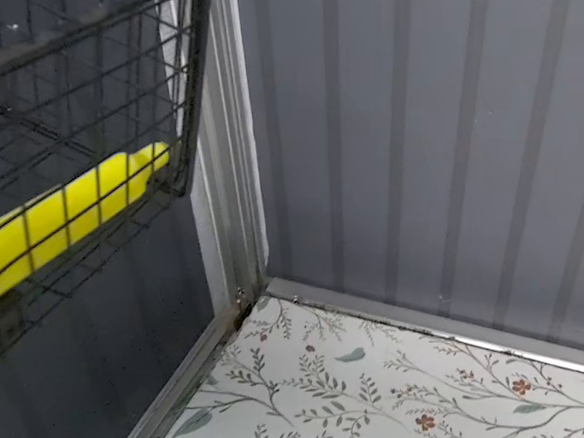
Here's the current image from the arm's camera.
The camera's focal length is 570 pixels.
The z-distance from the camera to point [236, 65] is 52 cm.
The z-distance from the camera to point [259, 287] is 63 cm.
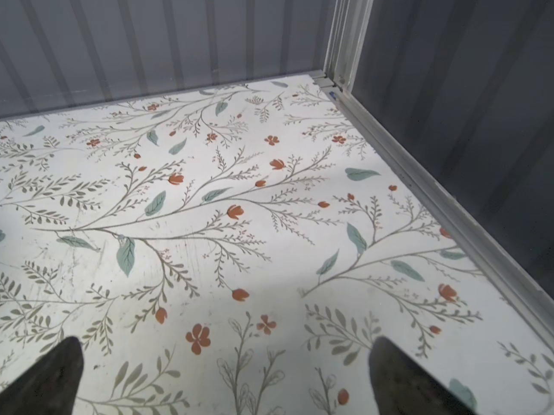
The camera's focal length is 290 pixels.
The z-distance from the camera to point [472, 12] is 29 cm.
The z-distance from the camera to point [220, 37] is 40 cm.
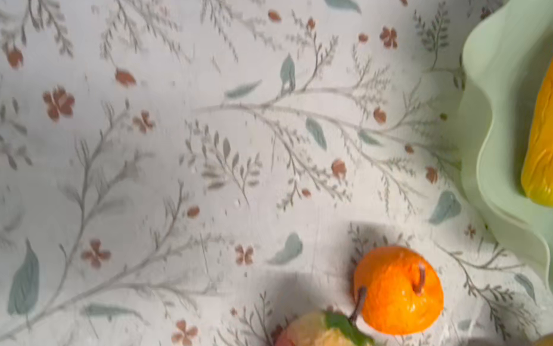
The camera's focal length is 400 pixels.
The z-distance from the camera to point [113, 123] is 22 cm.
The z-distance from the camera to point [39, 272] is 19 cm.
